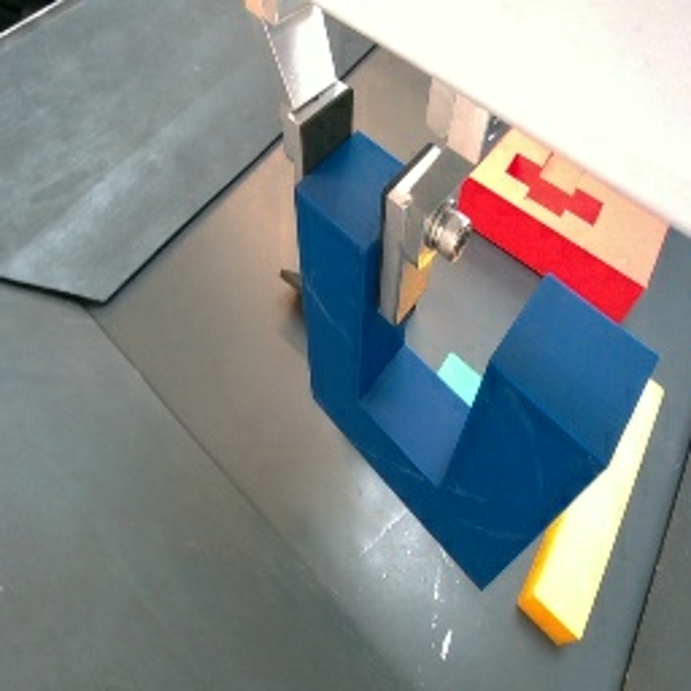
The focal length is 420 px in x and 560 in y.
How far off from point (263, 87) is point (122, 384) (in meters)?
0.351

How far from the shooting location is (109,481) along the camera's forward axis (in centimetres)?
31.0

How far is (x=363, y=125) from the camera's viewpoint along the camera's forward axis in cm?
59.4

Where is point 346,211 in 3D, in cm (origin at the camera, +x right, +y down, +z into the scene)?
(0.3, -2.9, 12.4)

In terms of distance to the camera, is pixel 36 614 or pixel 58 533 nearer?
pixel 36 614

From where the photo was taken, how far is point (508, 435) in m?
0.109

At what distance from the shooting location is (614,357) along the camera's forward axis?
3.99 inches

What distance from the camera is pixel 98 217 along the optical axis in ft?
1.501

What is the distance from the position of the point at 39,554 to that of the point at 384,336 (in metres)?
0.236

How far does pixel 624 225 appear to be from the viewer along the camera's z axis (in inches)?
17.48

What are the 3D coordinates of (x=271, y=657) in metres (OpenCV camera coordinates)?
(-0.044, 0.154, 0.276)

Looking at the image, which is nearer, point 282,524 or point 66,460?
point 66,460

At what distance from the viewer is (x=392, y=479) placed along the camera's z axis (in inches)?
7.14

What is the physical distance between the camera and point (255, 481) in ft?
1.269

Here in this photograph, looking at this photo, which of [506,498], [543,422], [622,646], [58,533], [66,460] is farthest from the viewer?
[622,646]

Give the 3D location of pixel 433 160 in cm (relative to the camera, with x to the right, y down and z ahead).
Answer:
(2.5, -3.6, 10.8)

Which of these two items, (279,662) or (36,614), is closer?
(36,614)

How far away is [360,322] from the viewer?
138 millimetres

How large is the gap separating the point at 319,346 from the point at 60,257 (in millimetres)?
396

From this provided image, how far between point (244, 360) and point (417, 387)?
0.296 meters

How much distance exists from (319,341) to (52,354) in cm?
32.6

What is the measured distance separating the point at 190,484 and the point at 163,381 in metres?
0.113

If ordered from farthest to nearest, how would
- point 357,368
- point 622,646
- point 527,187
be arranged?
point 527,187
point 622,646
point 357,368
